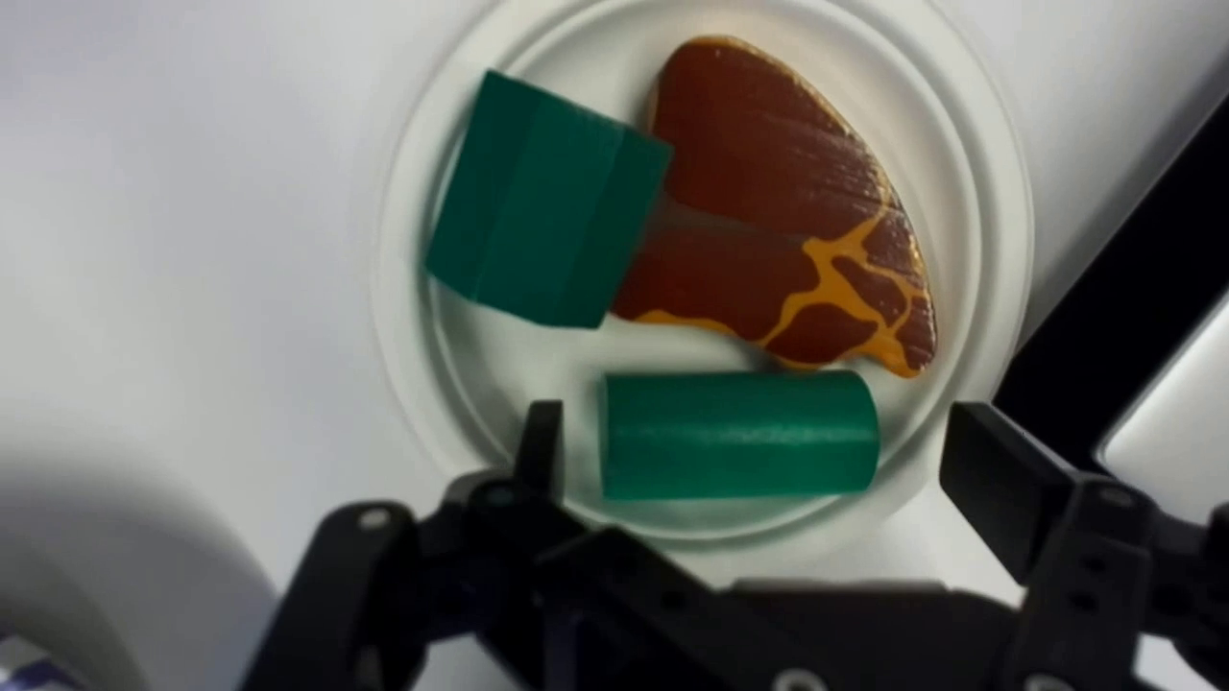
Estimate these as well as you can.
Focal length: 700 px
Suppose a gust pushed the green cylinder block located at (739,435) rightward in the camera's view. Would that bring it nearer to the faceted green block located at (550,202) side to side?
No
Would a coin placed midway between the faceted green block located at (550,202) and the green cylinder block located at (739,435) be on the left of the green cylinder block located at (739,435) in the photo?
Yes
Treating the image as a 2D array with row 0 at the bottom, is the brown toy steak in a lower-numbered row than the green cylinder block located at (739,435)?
No
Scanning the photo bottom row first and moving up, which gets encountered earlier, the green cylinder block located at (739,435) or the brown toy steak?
The green cylinder block
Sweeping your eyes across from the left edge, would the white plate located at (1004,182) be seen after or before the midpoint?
After
